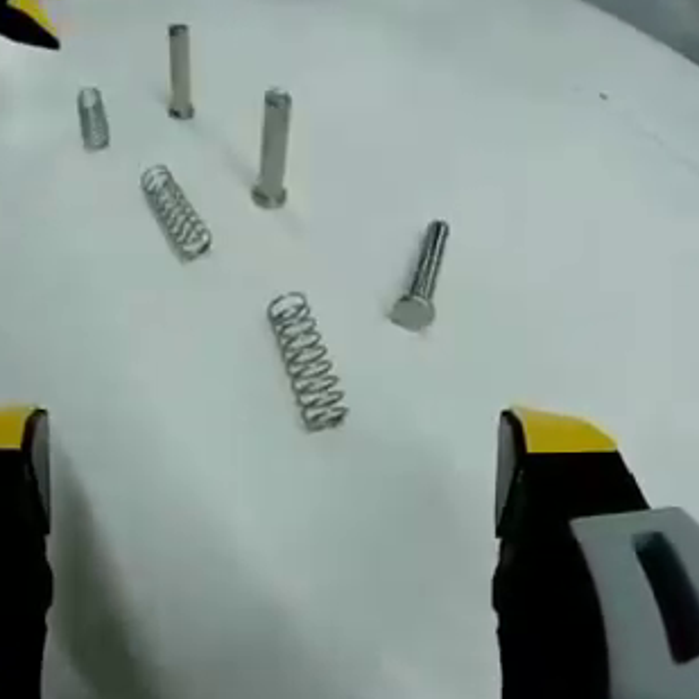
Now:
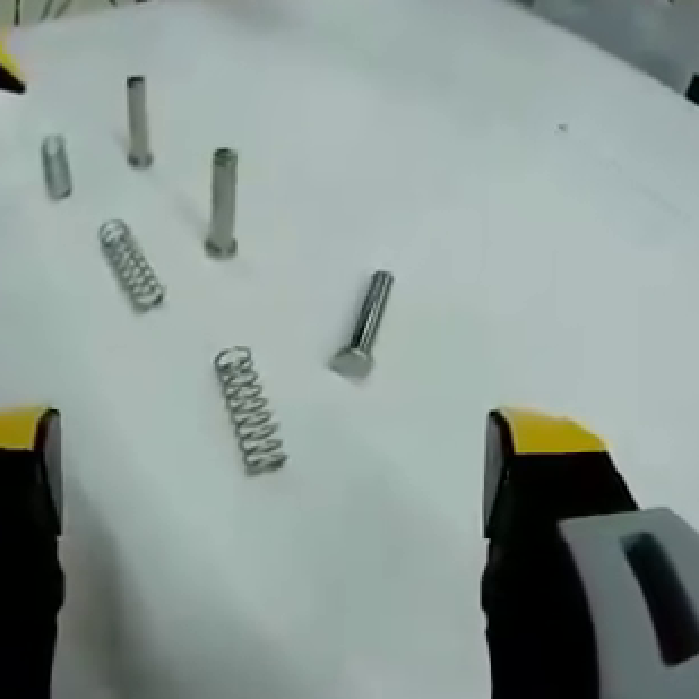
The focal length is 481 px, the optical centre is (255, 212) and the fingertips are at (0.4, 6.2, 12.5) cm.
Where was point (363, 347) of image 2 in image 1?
[423, 294]
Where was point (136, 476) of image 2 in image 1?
[183, 433]
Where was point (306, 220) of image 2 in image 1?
[355, 172]
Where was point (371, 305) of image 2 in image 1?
[428, 254]
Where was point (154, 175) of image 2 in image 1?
[197, 126]
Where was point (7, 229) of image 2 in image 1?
[42, 180]
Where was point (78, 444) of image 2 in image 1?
[117, 402]
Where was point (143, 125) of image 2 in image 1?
[185, 75]
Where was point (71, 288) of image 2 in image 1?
[111, 236]
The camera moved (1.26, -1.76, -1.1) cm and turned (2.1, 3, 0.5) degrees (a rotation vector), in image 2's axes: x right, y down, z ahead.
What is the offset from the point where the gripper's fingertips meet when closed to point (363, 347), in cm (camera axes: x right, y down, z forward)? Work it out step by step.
Same point in image 1: (423, 294)
Lens distortion: small
Corrected for the turn = (423, 294) rotated by (-2.1, -3, -0.5) degrees = (397, 309)
Shift in y = 309 - 347 = -38 px
Pixels from centre = 309 - 212 = 97 px
Depth = (focal length * move down - pixels from centre * move ahead) / shift = (481 * (-1.76) - 97 * (-1.1)) / (-38) = (-846.56 - (-106.7)) / (-38) = -739.86 / (-38) = 19.5 cm
Right of the camera ~ 4.6 cm
Down from the camera ~ 5.7 cm
From the fingertips = (right, down, depth) - fingertips = (4.6, 5.7, 19.5) - (0.4, 6.2, 12.5) = (4.2, -0.5, 7.0) cm
Between the fingers? no
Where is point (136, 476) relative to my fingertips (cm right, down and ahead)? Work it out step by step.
Same point in image 1: (183, 433)
Lens distortion: too large to triangulate
Depth ~ 15.3 cm
Right of the camera ~ -4.3 cm
Down from the camera ~ 9.6 cm
From the fingertips = (right, down, depth) - fingertips = (-4.3, 9.6, 15.3) - (0.4, 6.2, 12.5) = (-4.7, 3.4, 2.8) cm
Between the fingers? no
